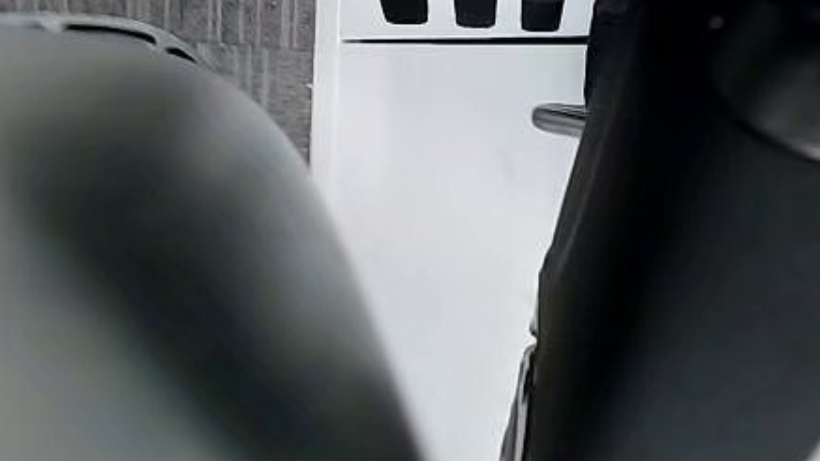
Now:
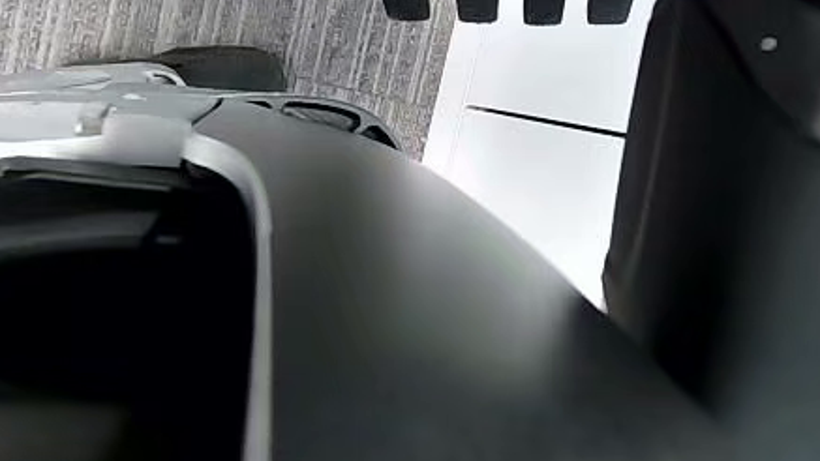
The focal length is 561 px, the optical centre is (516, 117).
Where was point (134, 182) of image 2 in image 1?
out of view
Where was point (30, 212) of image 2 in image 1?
out of view
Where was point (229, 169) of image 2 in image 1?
out of view
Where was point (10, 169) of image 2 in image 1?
out of view
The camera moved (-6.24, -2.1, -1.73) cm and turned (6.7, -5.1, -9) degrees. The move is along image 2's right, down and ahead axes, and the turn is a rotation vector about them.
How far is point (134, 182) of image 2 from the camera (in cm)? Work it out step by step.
In image 1: out of view, so can't triangulate
Estimated depth: about 8.8 cm
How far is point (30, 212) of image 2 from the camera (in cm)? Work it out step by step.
In image 1: out of view, so can't triangulate
Estimated depth: about 8.4 cm
